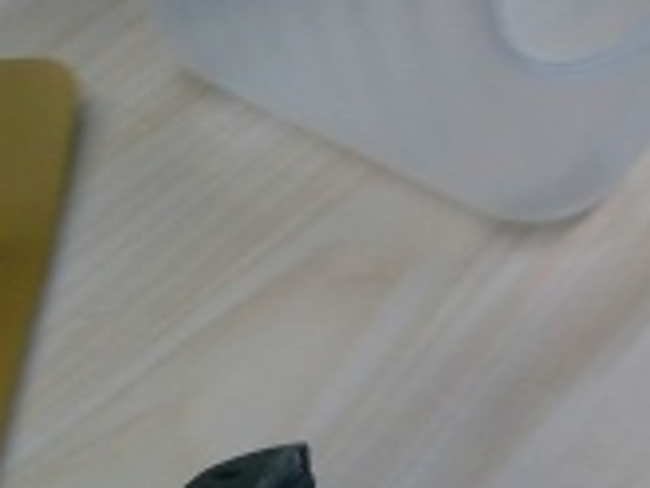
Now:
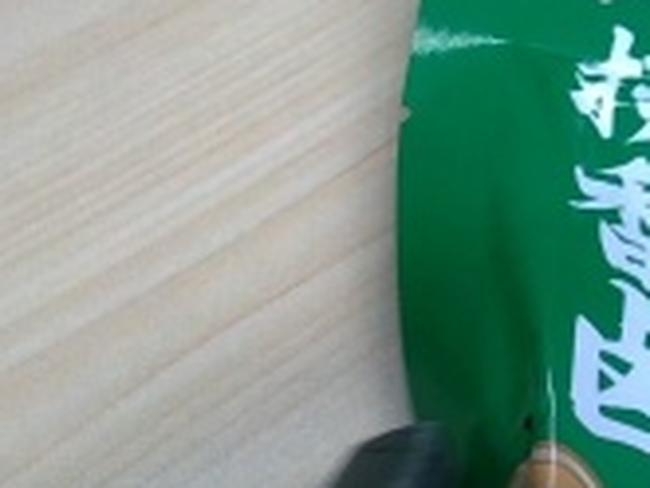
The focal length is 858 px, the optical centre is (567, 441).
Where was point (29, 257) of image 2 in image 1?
out of view
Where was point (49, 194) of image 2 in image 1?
out of view
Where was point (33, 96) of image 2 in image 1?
out of view
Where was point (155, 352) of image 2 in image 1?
out of view
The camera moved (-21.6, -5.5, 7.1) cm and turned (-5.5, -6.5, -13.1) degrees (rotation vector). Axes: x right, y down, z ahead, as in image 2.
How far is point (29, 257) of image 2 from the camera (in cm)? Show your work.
Match in image 1: out of view, so can't triangulate
Depth by eye ≈ 12.9 cm
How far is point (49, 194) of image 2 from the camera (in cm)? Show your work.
Match in image 1: out of view, so can't triangulate
Depth by eye ≈ 13.3 cm
